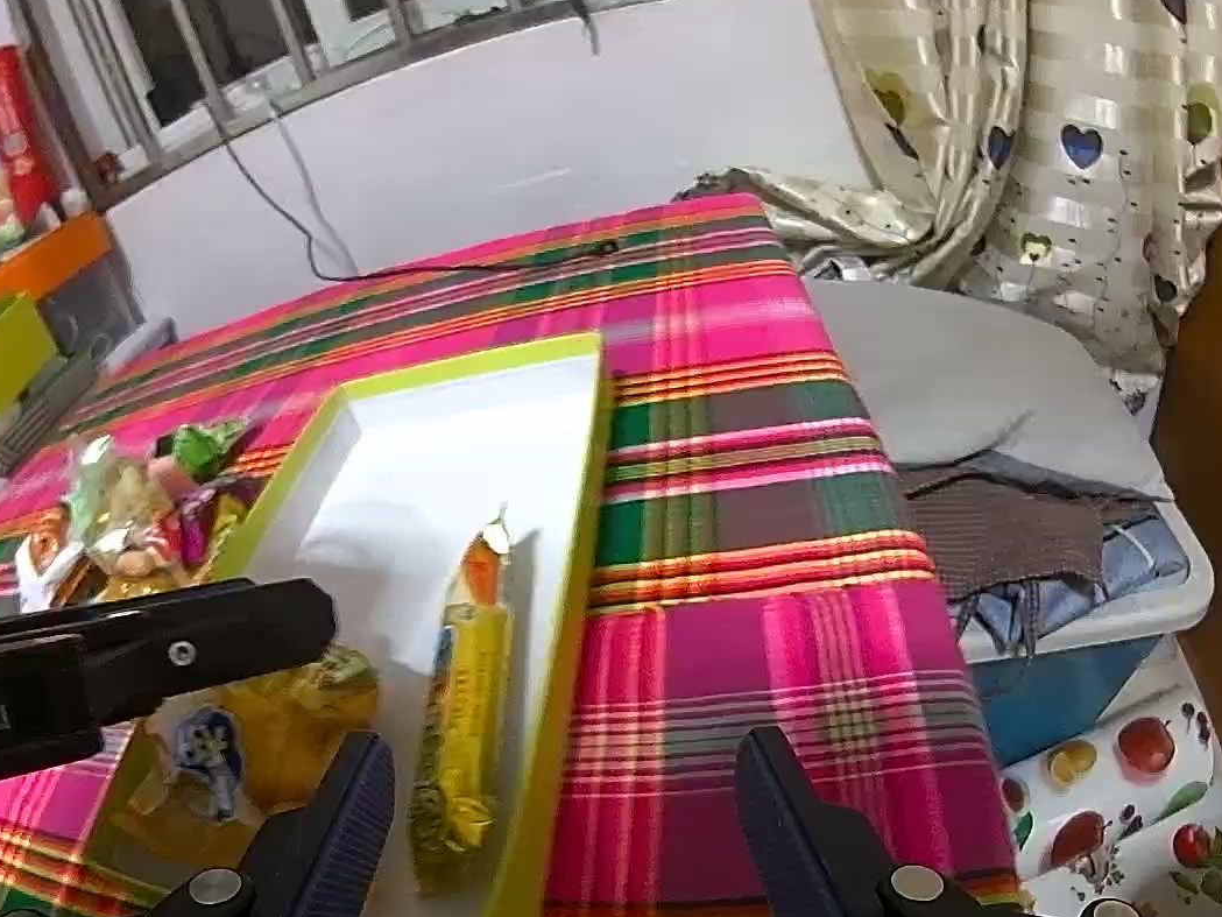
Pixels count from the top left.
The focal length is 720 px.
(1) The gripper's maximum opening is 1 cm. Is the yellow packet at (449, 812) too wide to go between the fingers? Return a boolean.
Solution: True
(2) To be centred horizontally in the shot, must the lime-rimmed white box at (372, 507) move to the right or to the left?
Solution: Right
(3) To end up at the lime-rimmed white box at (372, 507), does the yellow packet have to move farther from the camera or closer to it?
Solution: Farther
